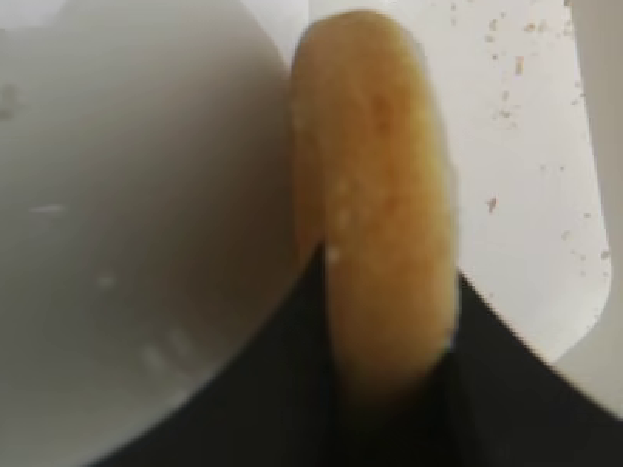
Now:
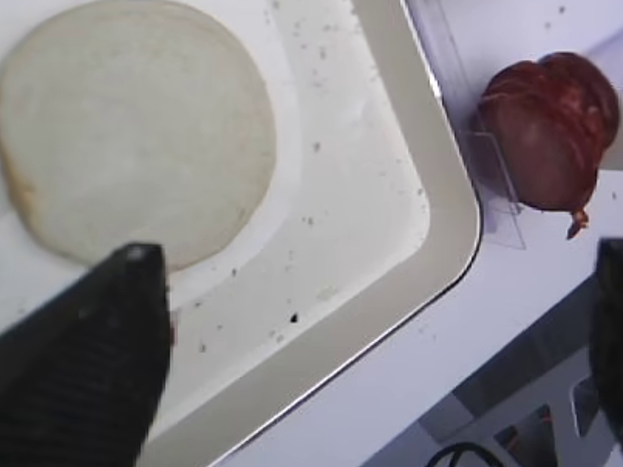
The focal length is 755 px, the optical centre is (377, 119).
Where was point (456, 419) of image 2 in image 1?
hidden
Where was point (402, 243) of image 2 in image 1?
[573, 322]
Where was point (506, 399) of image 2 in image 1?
hidden
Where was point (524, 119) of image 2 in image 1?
out of view
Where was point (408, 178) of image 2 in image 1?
[594, 237]
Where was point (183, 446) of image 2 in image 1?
out of view
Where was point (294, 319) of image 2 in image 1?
hidden
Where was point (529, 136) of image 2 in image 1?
out of view
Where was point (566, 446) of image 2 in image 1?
out of view
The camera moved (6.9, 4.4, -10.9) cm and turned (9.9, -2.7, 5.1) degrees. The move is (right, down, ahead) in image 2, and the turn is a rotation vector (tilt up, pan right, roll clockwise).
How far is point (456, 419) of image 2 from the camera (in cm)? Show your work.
In image 1: hidden, so can't triangulate
Depth ≈ 48.2 cm
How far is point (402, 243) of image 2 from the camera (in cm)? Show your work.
In image 1: (573, 322)
Lens distortion: small
Corrected for the turn = (573, 322) rotated by (-9.9, 2.7, -5.1) degrees = (650, 452)
Disparity in x = 650 - 402 = 248 px
Pixels from centre = 650 - 377 = 273 px
Depth = (focal length × move right - pixels from centre × move ahead) / disparity = (755 × 6.9 - 273 × (-10.9)) / 248 = (5209.5 - (-2975.7)) / 248 = 8185.2 / 248 = 33.0 cm
